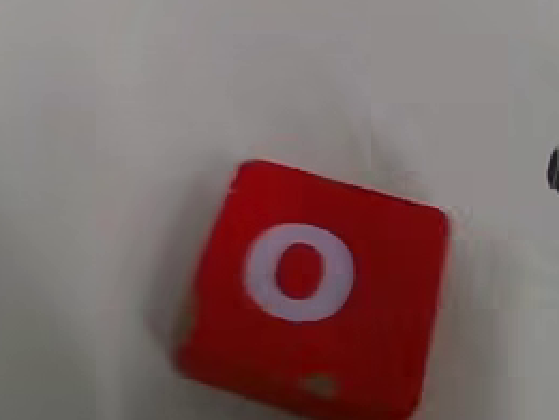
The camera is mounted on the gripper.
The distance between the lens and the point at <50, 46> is 5.5 inches.
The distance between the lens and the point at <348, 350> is 4.2 inches.
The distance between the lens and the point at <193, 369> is 4.3 inches.
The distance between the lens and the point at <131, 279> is 4.6 inches.
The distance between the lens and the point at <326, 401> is 4.1 inches.
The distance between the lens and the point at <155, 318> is 4.5 inches.
